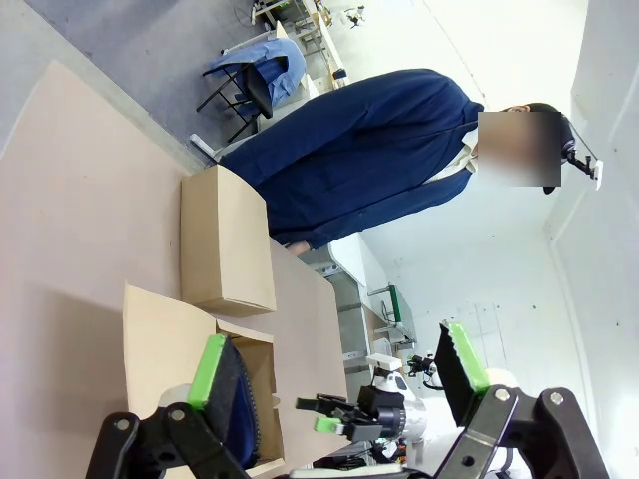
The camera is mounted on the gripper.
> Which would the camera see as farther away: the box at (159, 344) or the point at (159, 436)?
box at (159, 344)
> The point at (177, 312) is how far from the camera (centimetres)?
41.7
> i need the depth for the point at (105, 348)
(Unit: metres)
0.399
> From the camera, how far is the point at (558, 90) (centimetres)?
263.0
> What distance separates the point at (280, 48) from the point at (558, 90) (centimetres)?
253.9
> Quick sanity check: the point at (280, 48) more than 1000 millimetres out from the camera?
yes
